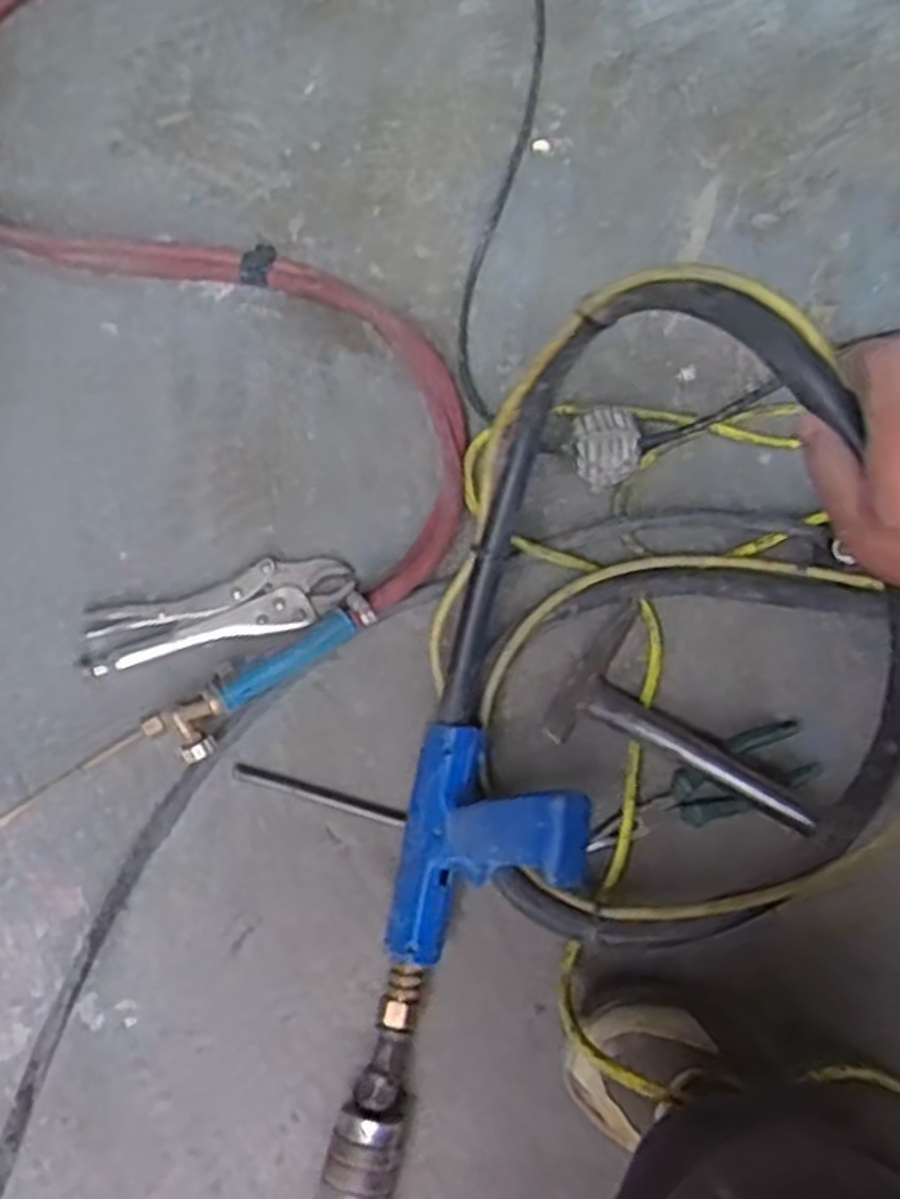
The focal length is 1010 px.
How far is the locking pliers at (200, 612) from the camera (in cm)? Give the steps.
Edge pixels: (83, 640), (357, 578)
Actual size across the line of sight: about 22.2 cm
Size in pixels = sqrt((357 - 83)^2 + (640 - 578)^2) = 281 px
Distance = focal length * actual size / size in pixels = 1010 * 22.2 / 281 = 79.8 cm
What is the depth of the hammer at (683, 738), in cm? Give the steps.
Edge pixels: (617, 608), (812, 834)
Actual size across the line of sight: about 22.2 cm
Size in pixels = sqrt((812 - 617)^2 + (834 - 608)^2) = 298 px
Distance = focal length * actual size / size in pixels = 1010 * 22.2 / 298 = 75.2 cm
